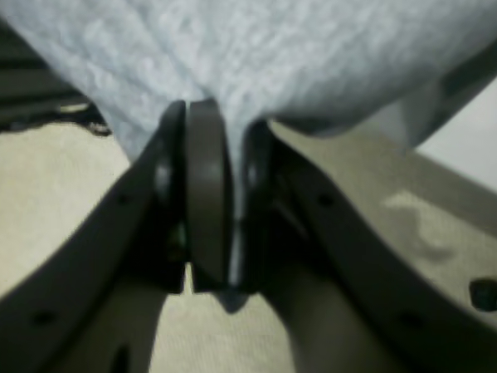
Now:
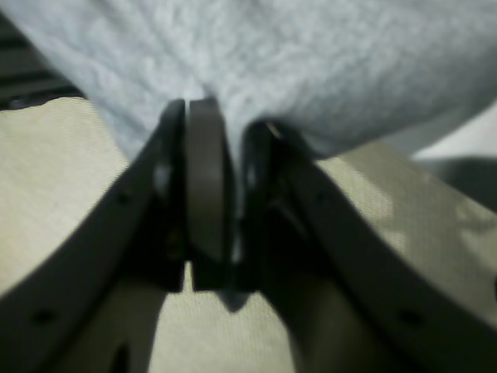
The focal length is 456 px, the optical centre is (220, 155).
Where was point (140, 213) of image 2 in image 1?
on the gripper
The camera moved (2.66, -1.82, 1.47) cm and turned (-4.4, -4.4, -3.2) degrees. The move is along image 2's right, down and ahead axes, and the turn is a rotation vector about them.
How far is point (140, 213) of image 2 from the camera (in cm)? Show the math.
Match in image 1: it moves with the camera, so can't triangulate
Depth ≈ 8.0 cm
